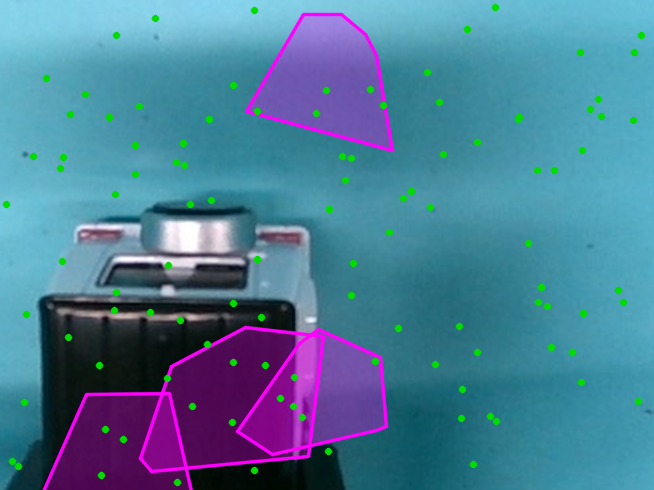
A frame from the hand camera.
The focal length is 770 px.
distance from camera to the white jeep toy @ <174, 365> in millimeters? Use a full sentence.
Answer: The camera is separated from the white jeep toy @ <174, 365> by 127 mm.
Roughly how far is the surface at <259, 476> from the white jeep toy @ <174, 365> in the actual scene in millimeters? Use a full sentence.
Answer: The surface at <259, 476> and the white jeep toy @ <174, 365> sit about 24 mm from each other.
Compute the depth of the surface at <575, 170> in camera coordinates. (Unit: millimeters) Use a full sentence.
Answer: In camera coordinates, the surface at <575, 170> has a depth of 183 mm.
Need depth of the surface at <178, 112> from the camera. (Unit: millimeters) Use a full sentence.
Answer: The surface at <178, 112> lies at roughly 166 mm from the camera.
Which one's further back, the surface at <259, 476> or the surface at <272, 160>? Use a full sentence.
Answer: Between the surface at <259, 476> and the surface at <272, 160>, the greater distance from the camera belongs to the surface at <272, 160>.
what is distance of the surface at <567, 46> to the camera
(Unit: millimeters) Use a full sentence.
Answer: The surface at <567, 46> appears at a camera distance of 172 mm.
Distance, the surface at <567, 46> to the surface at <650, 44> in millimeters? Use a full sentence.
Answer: distance from the surface at <567, 46> to the surface at <650, 44> is roughly 19 mm
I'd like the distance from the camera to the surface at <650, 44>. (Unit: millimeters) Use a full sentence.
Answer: The camera's distance to the surface at <650, 44> comes out to 175 mm.
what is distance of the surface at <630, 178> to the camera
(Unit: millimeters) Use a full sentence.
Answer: In this image, the depth of the surface at <630, 178> is roughly 185 mm.
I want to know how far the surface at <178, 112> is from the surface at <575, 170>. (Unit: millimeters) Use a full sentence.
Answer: Measured point to point, the surface at <178, 112> and the surface at <575, 170> are 91 mm apart.
